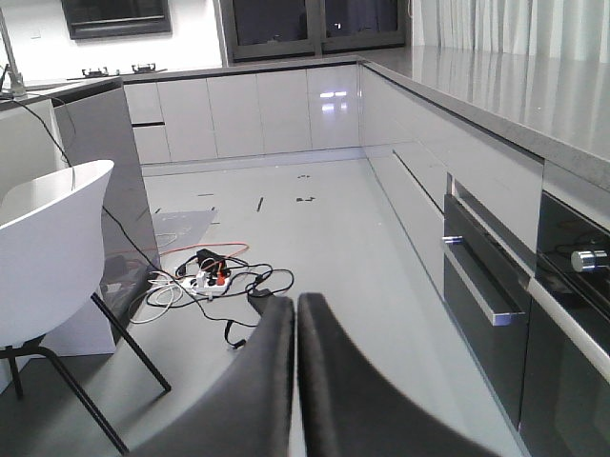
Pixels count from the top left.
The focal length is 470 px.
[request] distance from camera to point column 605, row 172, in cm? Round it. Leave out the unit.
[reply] 64
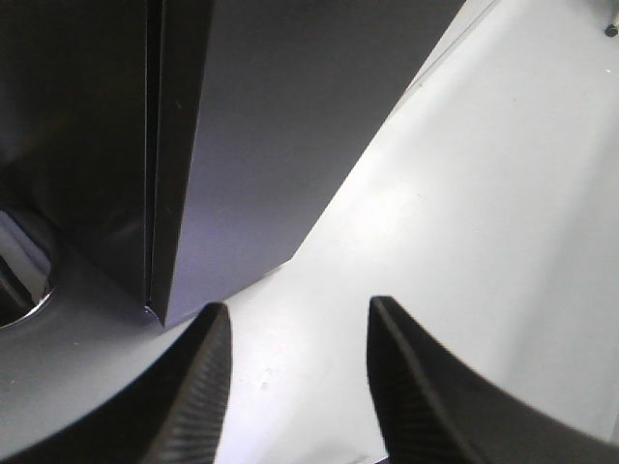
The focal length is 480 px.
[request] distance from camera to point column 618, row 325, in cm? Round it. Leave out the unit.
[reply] 147
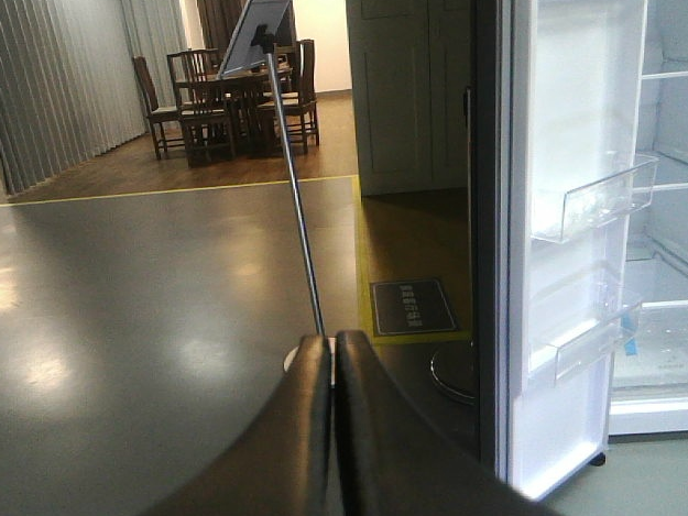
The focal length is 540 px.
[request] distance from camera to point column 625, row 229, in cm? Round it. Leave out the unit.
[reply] 105
